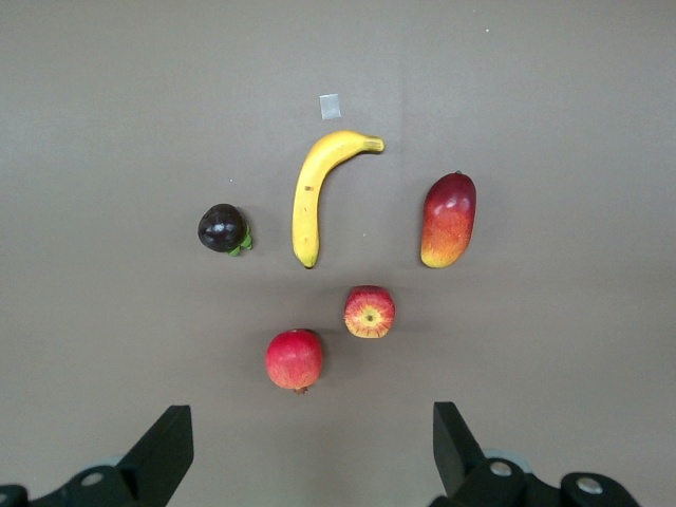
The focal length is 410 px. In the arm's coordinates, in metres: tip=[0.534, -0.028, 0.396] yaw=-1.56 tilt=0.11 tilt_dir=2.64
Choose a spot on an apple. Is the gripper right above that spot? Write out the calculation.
Apple: at (370, 305)
Going straight down, the gripper lands at: (350, 248)
Error right in the picture ≈ 0.026 m
Error up in the picture ≈ -0.064 m
Picture right, in the arm's axes = (cos(yaw), sin(yaw)) = (cos(-1.56), sin(-1.56)) = (0.011, -1.000)
Picture up, in the arm's axes = (-sin(yaw), cos(yaw)) = (1.000, 0.011)
Move = error right × picture right + error up × picture up = 0.026 × (0.011, -1.000) + (-0.064) × (1.000, 0.011) = (-0.064, -0.027) m
Goal = tip + move = (0.534, -0.028) + (-0.064, -0.027) = (0.470, -0.055) m
Length of the move = √((-0.064)² + (-0.027)²) = 0.069 m
Lined up (within 0.02 m)? 0.069 ≥ 0.02, so no
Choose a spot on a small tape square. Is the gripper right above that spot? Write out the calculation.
Small tape square: at (330, 102)
Going straight down, the gripper lands at: (350, 248)
Error right in the picture ≈ -0.022 m
Error up in the picture ≈ 0.190 m
Picture right, in the arm's axes = (cos(yaw), sin(yaw)) = (cos(-1.56), sin(-1.56)) = (0.011, -1.000)
Picture up, in the arm's axes = (-sin(yaw), cos(yaw)) = (1.000, 0.011)
Move = error right × picture right + error up × picture up = -0.022 × (0.011, -1.000) + 0.190 × (1.000, 0.011) = (0.190, 0.024) m
Goal = tip + move = (0.534, -0.028) + (0.190, 0.024) = (0.724, -0.004) m
Length of the move = √(0.190² + 0.024²) = 0.192 m
Lined up (within 0.02 m)? 0.192 ≥ 0.02, so no
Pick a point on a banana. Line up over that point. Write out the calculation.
Banana: at (341, 145)
Going straight down, the gripper lands at: (350, 248)
Error right in the picture ≈ -0.007 m
Error up in the picture ≈ 0.134 m
Picture right, in the arm's axes = (cos(yaw), sin(yaw)) = (cos(-1.56), sin(-1.56)) = (0.011, -1.000)
Picture up, in the arm's axes = (-sin(yaw), cos(yaw)) = (1.000, 0.011)
Move = error right × picture right + error up × picture up = -0.007 × (0.011, -1.000) + 0.134 × (1.000, 0.011) = (0.134, 0.008) m
Goal = tip + move = (0.534, -0.028) + (0.134, 0.008) = (0.668, -0.020) m
Length of the move = √(0.134² + 0.008²) = 0.134 m
Lined up before the move (within 0.02 m)? 0.134 ≥ 0.02, so no
